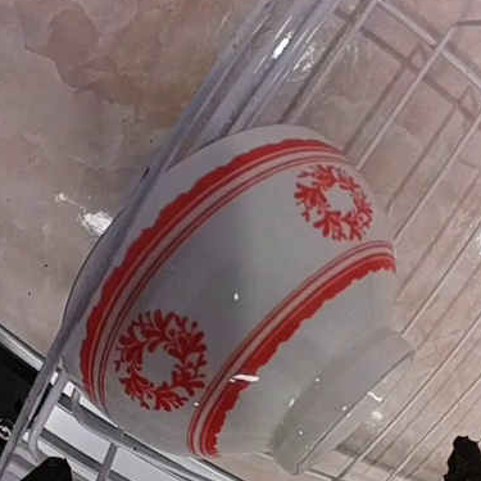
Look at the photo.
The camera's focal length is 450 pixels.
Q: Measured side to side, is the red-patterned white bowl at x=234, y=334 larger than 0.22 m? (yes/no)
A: No
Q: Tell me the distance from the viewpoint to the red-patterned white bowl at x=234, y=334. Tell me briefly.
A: Roughly 0.095 m from the viewpoint.
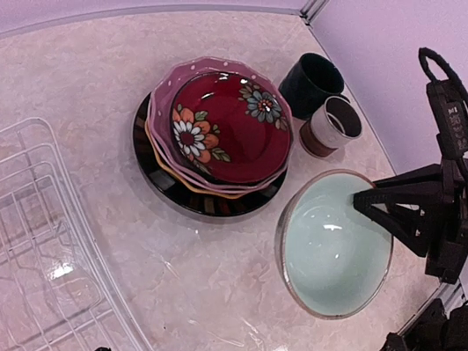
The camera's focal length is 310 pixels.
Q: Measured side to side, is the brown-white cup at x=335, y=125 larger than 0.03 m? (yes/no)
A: Yes
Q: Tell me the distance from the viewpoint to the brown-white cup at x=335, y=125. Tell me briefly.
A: Roughly 0.459 m from the viewpoint.
